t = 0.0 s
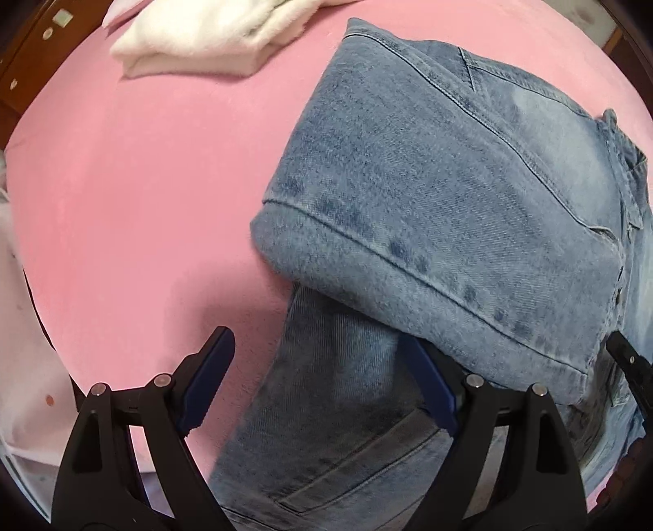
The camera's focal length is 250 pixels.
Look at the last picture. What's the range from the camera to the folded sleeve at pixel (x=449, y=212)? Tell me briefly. The folded sleeve at pixel (x=449, y=212) appears at a camera distance of 11.3 cm.
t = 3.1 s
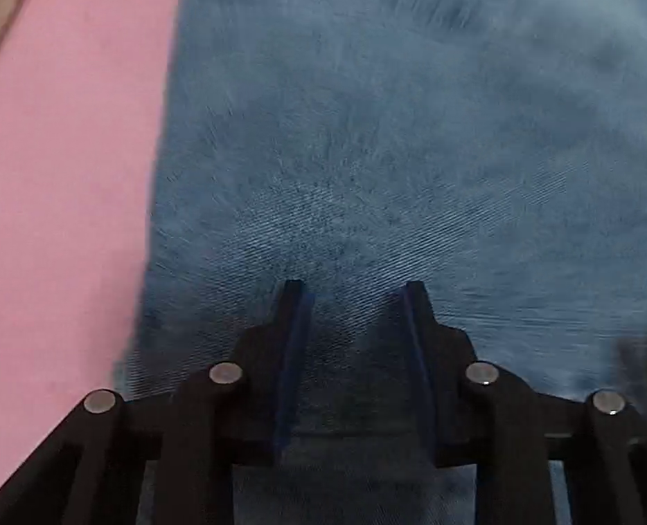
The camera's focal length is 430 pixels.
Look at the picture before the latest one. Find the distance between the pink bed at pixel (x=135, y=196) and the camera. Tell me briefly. The range from the camera to the pink bed at pixel (x=135, y=196) is 13.9 cm.
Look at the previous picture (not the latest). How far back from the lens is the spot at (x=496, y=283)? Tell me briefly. The distance from the camera to the spot at (x=496, y=283) is 10.9 cm.
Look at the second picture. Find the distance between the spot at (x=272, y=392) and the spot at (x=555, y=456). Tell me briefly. The Euclidean distance from the spot at (x=272, y=392) to the spot at (x=555, y=456) measures 5.8 cm.
